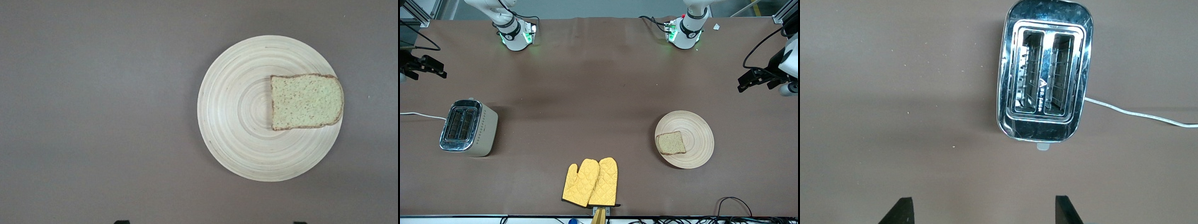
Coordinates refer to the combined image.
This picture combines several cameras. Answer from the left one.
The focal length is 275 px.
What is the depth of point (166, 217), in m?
0.646
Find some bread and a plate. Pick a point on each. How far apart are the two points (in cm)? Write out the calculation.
Bread: at (306, 101), depth ≈ 56.1 cm
Plate: at (233, 127), depth ≈ 60.2 cm
Difference in the image plane ≈ 15.7 cm
Depth difference = 60.2 - 56.1 = 4.1 cm
Total distance = sqrt(difference in the image plane^2 + depth difference^2) = sqrt(15.7^2 + 4.1^2) = 16.2 cm
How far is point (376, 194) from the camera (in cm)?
62.1
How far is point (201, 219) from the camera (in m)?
0.644
